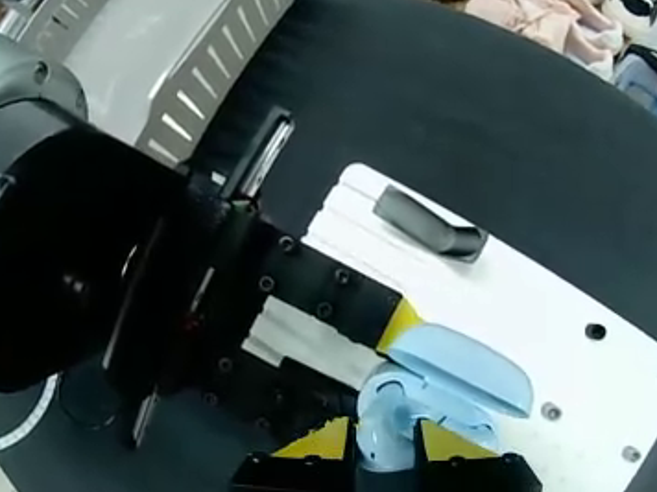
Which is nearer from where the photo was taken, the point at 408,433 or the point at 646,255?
the point at 408,433

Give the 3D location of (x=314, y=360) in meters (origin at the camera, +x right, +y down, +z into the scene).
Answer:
(-0.010, 0.074, 0.246)

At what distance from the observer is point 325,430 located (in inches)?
3.90

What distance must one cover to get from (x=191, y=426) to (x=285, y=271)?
217mm

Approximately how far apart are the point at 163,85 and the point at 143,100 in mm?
135

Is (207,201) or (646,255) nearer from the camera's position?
(207,201)

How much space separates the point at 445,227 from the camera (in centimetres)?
22.0

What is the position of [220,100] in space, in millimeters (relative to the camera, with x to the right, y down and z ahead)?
(-94, -124, 307)

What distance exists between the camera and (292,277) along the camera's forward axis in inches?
4.82

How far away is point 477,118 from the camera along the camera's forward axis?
0.26 m

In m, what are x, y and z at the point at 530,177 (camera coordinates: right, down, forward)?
(0.139, -0.050, 0.243)

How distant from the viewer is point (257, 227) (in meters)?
0.12

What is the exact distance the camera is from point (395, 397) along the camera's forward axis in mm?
103

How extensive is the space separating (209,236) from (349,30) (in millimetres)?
260

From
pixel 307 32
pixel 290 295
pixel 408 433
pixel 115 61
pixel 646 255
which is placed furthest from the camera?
pixel 115 61

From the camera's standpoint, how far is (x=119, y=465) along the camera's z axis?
277 millimetres

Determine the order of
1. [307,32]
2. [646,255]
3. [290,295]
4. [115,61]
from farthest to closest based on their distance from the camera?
[115,61] → [307,32] → [646,255] → [290,295]

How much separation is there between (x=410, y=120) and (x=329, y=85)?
0.07 meters

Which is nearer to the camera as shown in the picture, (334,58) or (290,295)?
(290,295)

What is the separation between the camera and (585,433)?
19.6 centimetres

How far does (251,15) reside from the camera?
277mm

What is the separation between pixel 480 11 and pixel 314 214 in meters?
0.47

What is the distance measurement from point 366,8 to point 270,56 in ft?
0.31
